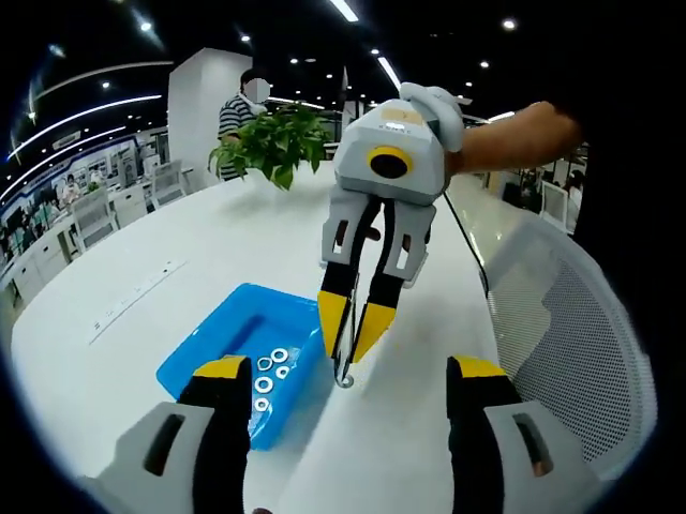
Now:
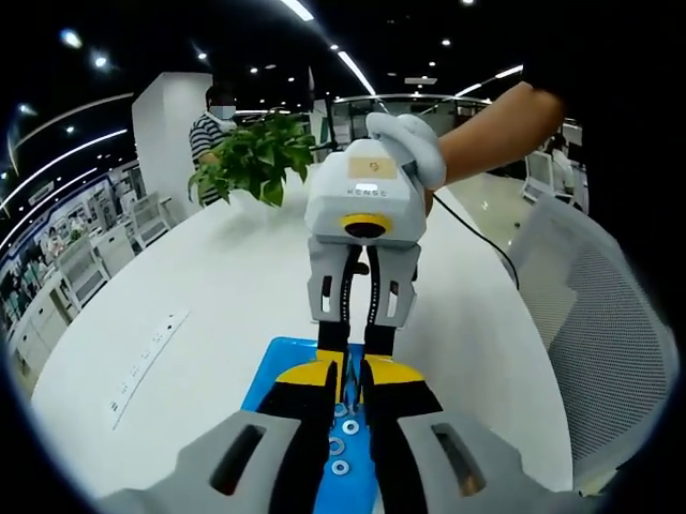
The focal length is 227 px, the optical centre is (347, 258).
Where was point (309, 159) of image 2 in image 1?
[322, 153]
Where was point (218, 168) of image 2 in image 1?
[238, 146]
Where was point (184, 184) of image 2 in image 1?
[206, 157]
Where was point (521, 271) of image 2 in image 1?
[495, 283]
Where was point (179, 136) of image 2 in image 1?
[210, 113]
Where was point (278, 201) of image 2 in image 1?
[287, 185]
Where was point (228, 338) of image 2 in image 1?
[212, 286]
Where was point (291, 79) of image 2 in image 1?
[329, 76]
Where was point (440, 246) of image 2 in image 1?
hidden
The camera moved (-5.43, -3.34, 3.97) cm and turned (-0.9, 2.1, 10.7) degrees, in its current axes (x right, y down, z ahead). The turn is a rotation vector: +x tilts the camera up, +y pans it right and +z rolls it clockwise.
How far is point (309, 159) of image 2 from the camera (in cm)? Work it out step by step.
Match in image 1: (322, 153)
Lens distortion: too large to triangulate
Depth by eye ≈ 61.0 cm
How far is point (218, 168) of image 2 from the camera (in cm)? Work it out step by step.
Match in image 1: (238, 146)
Lens distortion: too large to triangulate
Depth by eye ≈ 52.6 cm
